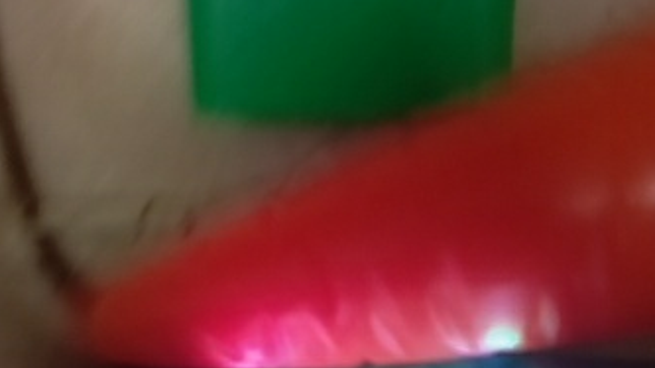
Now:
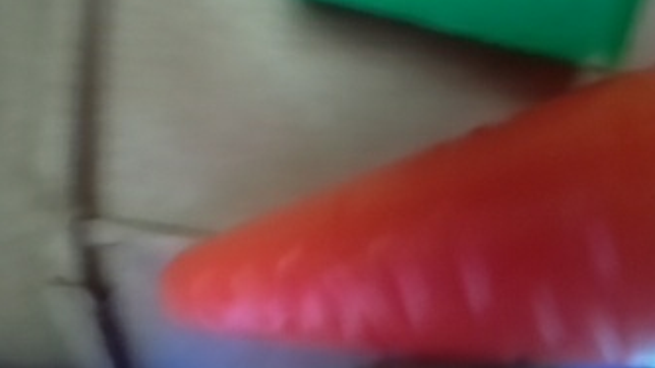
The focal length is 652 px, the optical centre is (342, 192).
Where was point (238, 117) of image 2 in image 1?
[138, 96]
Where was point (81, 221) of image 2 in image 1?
[29, 214]
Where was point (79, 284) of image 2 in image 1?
[41, 268]
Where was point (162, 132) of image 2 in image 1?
[76, 123]
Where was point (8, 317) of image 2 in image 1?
out of view
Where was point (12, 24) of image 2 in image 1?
out of view
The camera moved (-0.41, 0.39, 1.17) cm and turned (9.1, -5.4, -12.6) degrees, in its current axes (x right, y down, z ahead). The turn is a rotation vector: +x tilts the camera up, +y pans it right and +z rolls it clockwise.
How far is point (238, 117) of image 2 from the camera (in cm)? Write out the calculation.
Match in image 1: (138, 96)
Lens distortion: small
With the camera's turn undone = (138, 96) rotated by (-9.1, 5.4, 12.6) degrees = (219, 167)
Shift in y = 167 - 117 = 50 px
Pixels from centre = 167 - 192 = -25 px
Depth = (focal length × move down - pixels from centre × move ahead) / shift = (652 × 0.39 - (-25) × 1.17) / 50 = (254.28 - (-29.25)) / 50 = 283.53 / 50 = 5.7 cm
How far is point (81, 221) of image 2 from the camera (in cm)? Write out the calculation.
Match in image 1: (29, 214)
Lens distortion: small
With the camera's turn undone = (29, 214) rotated by (-9.1, 5.4, 12.6) degrees = (90, 255)
Shift in y = 255 - 221 = 34 px
Pixels from centre = 255 - 192 = 63 px
Depth = (focal length × move down - pixels from centre × move ahead) / shift = (652 × 0.39 - 63 × 1.17) / 34 = (254.28 - 73.71) / 34 = 180.57 / 34 = 5.3 cm
